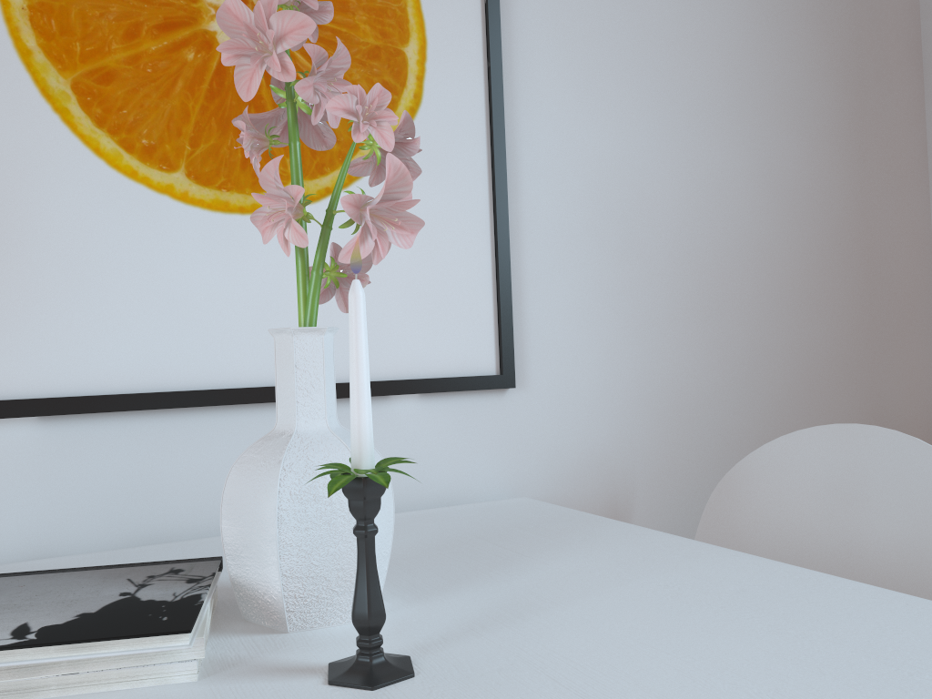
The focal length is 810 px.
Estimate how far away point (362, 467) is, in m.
0.51
